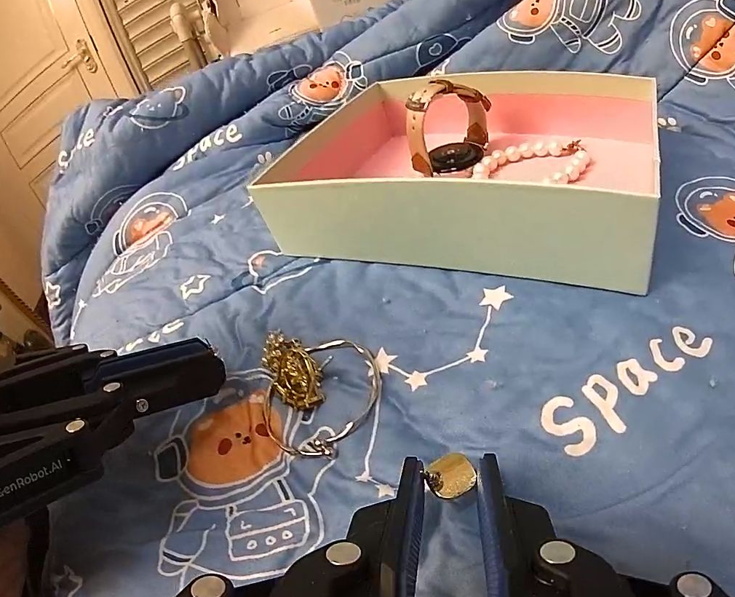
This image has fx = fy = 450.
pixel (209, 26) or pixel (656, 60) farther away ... pixel (209, 26)
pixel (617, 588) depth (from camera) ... 5.4 centimetres
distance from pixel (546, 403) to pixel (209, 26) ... 130.8 centimetres
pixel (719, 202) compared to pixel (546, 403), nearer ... pixel (546, 403)
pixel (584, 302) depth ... 16.2 centimetres
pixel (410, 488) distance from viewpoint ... 10.0 centimetres
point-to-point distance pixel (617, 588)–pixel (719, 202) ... 21.8 centimetres
